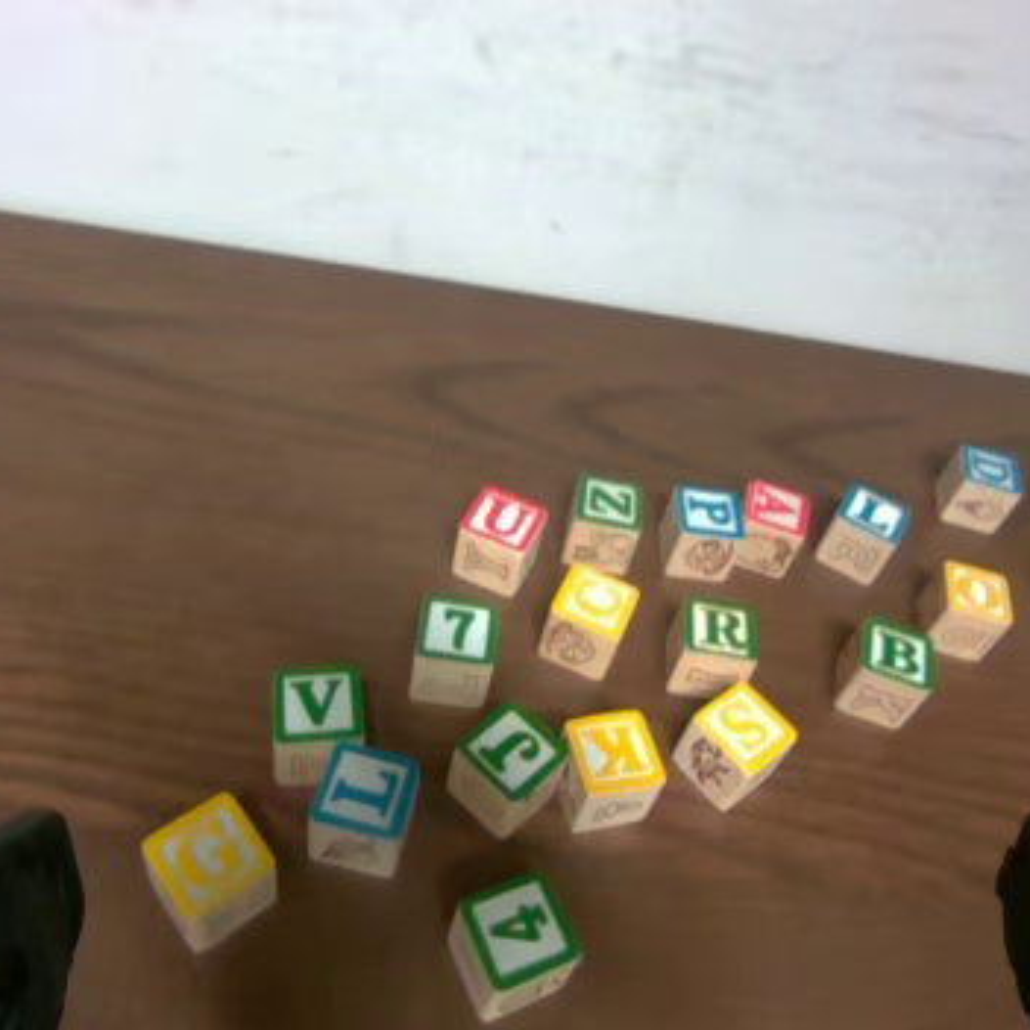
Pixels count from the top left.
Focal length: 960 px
Prompt: I'm wondering whether the yellow cube at pixel 594,605 is less wide than 6.9 centimeters. (yes/no)
Response: yes

Prompt: Width of the blue-lettered cube at pixel 371,779 please. Measure in centimetres.
Response: 3.2

Prompt: Which sits closer to the camera, the yellow cube at pixel 594,605 or the block at pixel 209,855, in this frame?
Response: block

